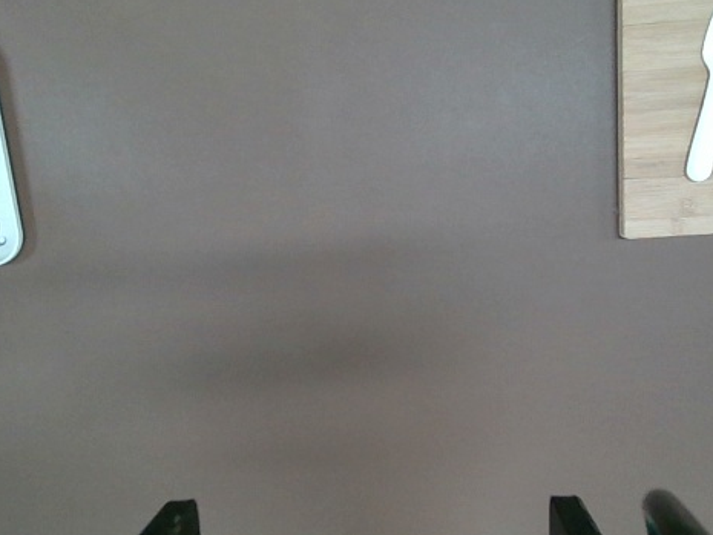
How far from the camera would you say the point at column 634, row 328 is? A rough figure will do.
Its depth is about 55 cm.

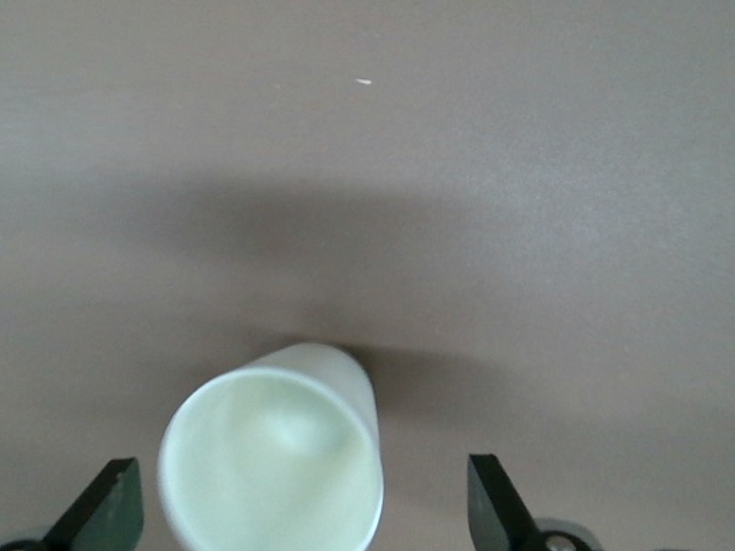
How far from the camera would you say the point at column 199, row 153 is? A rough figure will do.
Its depth is about 25 cm.

